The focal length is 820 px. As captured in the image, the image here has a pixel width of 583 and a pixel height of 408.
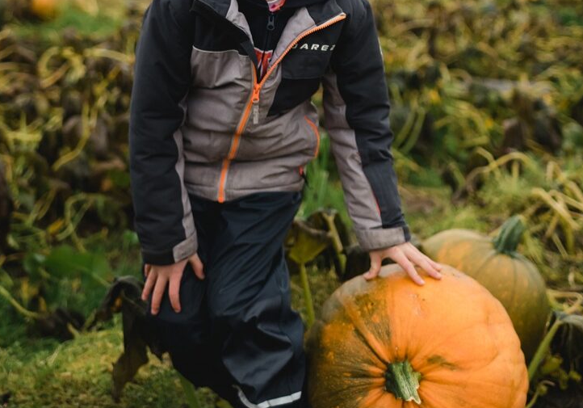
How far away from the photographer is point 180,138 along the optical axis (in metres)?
2.15

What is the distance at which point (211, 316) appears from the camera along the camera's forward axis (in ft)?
6.92

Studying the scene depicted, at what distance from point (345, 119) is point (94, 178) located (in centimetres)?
162

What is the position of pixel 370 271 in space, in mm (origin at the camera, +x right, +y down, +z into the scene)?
(211, 180, 2198)

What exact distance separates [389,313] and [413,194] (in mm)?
2264

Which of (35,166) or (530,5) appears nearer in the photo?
(35,166)

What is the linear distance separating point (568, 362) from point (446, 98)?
2842mm

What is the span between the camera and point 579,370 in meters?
2.44

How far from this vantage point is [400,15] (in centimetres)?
615

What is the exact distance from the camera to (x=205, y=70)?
2.05 meters

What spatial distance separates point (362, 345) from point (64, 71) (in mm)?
3155

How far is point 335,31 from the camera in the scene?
2.09 meters

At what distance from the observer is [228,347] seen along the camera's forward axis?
2.11 meters

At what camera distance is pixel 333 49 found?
7.00ft

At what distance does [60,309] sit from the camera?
9.33 feet

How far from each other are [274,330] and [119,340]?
0.89 metres

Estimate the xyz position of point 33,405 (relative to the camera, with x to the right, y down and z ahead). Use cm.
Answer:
(-76, 59, 238)

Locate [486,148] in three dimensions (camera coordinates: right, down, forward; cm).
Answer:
(110, -31, 464)

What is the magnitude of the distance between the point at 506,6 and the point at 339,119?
5327mm

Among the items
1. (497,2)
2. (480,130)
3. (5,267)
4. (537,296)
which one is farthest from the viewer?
(497,2)

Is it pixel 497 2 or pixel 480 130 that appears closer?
pixel 480 130

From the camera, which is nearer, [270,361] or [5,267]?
[270,361]

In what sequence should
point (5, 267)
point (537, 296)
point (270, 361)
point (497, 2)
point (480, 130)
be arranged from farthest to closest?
point (497, 2)
point (480, 130)
point (5, 267)
point (537, 296)
point (270, 361)
